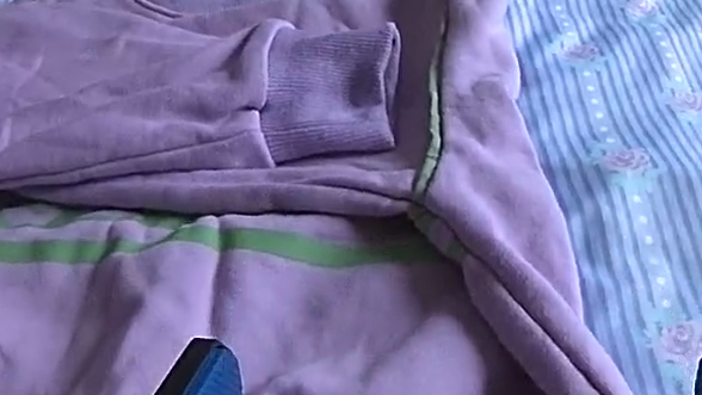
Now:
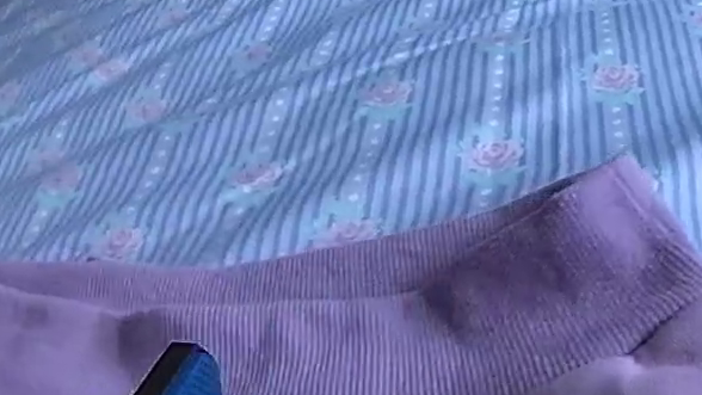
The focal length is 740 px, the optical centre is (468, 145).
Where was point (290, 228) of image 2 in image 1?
out of view
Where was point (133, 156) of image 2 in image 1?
out of view
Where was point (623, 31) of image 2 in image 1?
out of view
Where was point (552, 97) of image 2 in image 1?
out of view
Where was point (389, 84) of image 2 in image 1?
out of view
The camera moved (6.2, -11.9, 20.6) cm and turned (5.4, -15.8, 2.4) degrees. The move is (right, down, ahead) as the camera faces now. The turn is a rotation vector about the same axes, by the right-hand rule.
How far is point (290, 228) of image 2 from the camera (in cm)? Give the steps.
Match in image 1: out of view, so can't triangulate
Depth by eye ≈ 27.3 cm
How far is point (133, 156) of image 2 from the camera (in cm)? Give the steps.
Match in image 1: out of view, so can't triangulate
Depth by eye ≈ 32.7 cm
